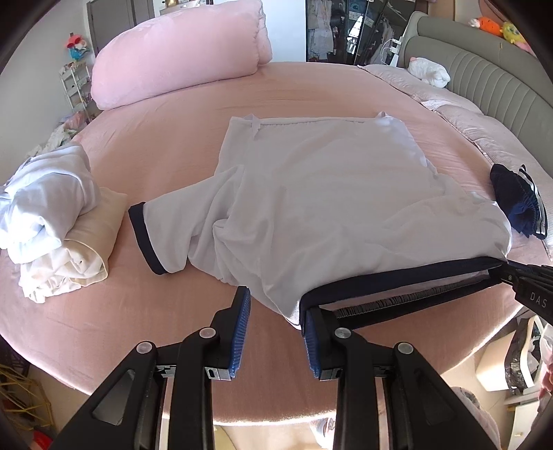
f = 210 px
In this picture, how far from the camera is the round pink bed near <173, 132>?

Along the camera's viewing axis, the round pink bed near <173, 132> is 387 millimetres out.

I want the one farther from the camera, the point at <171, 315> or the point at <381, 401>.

Of the point at <171, 315> and the point at <381, 401>, the one sitting further away is the point at <171, 315>.

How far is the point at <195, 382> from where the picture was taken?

From the viewpoint of this photo, the point at <195, 382> is 51 millimetres away.

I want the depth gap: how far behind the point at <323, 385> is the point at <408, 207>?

Relative to the point at <323, 385>, the point at <408, 207> is further back by 87 millimetres.

